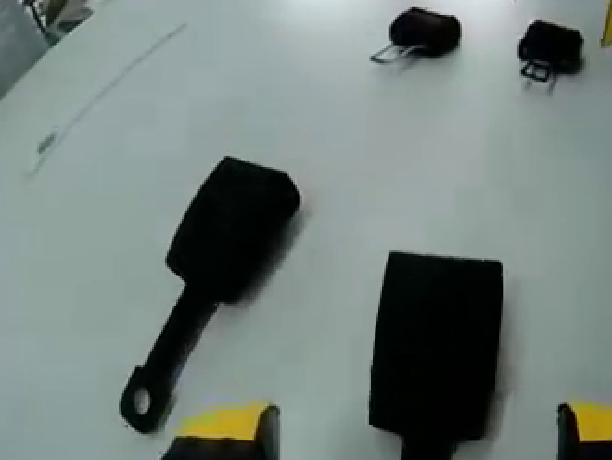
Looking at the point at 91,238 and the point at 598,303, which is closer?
the point at 598,303

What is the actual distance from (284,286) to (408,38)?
22.0 cm

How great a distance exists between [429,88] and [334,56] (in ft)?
0.314

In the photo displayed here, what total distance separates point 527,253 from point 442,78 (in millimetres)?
155

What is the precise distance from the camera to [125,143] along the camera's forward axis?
321 millimetres

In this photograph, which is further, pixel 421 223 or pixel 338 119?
pixel 338 119

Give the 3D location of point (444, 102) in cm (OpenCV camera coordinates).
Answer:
(9.1, -8.7, 24.4)

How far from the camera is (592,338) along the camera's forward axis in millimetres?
135

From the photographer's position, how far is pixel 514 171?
197mm

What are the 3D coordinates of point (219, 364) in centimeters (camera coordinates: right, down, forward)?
(-4.5, 6.5, 18.3)

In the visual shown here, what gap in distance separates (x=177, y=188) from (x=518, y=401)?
0.786 feet

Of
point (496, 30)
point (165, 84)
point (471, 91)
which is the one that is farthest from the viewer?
point (165, 84)

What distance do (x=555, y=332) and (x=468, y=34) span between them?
10.50 inches

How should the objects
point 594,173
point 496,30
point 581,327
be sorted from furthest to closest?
point 496,30 → point 594,173 → point 581,327

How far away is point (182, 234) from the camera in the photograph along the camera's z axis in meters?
0.202

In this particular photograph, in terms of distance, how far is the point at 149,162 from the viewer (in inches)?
11.52

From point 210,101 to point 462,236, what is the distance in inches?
9.39

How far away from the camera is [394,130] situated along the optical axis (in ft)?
0.786

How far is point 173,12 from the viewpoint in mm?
518

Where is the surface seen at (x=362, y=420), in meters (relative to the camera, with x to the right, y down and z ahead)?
(0.020, 0.080, 0.150)

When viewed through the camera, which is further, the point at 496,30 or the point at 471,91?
the point at 496,30

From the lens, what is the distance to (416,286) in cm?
14.6

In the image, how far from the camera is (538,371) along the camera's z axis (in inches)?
5.39
